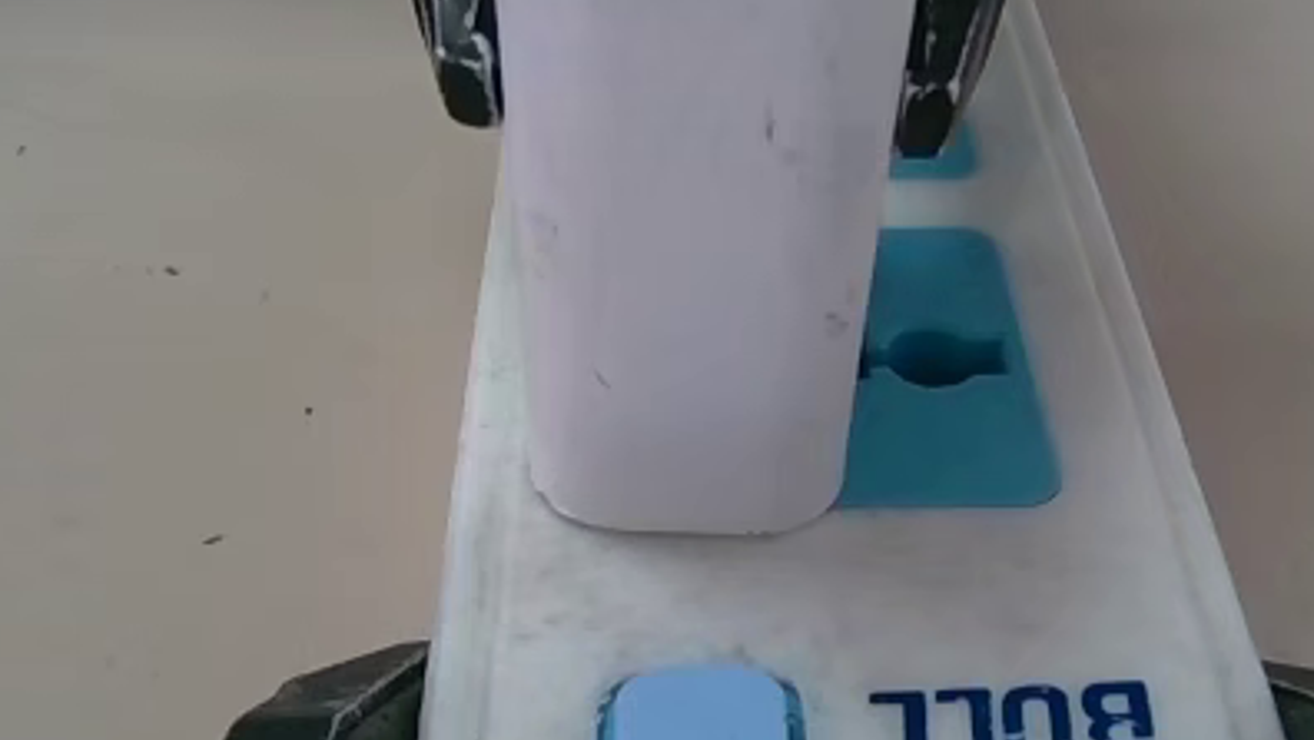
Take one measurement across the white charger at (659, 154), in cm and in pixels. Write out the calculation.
Physical span: about 2.3 cm
Edge pixels: (506, 154), (890, 154)
Span in pixels = 890 - 506 = 384 px
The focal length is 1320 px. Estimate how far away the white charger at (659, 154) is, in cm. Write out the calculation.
Distance from the camera = focal length * physical span / span in pixels = 1320 * 2.3 / 384 = 7.9 cm
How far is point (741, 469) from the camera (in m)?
0.090
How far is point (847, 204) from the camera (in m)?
0.077
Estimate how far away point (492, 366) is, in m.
0.106
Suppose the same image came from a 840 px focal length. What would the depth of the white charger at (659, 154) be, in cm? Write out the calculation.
Distance from the camera = focal length * physical span / span in pixels = 840 * 2.3 / 384 = 5.0 cm
